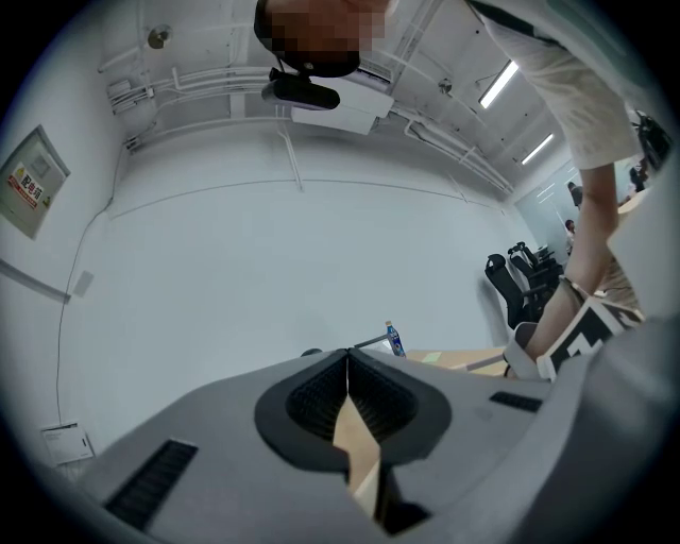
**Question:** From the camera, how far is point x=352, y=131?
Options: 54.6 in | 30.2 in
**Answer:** 54.6 in

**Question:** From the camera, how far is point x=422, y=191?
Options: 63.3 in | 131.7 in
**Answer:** 63.3 in

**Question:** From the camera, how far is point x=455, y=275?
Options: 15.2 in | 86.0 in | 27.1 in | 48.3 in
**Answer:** 48.3 in

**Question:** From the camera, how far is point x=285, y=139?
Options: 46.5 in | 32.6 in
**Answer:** 46.5 in

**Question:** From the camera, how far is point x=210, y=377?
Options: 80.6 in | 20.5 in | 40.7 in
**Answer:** 20.5 in

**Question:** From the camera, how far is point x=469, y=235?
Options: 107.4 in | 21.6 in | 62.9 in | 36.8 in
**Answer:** 62.9 in

